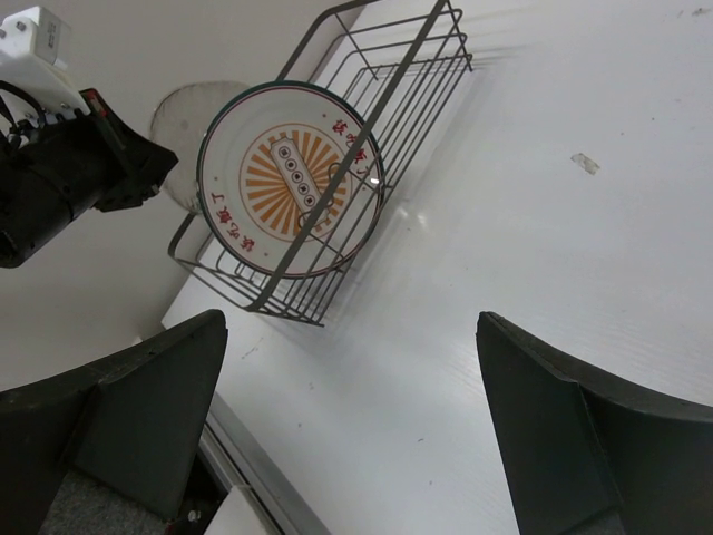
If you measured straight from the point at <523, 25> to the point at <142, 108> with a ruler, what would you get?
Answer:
Roughly 0.542 m.
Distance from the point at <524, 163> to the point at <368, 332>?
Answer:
Roughly 0.225 m.
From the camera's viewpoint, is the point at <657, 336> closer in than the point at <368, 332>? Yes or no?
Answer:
Yes.
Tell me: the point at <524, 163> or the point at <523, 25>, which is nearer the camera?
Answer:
The point at <524, 163>.
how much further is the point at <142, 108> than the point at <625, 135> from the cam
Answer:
Roughly 0.279 m.
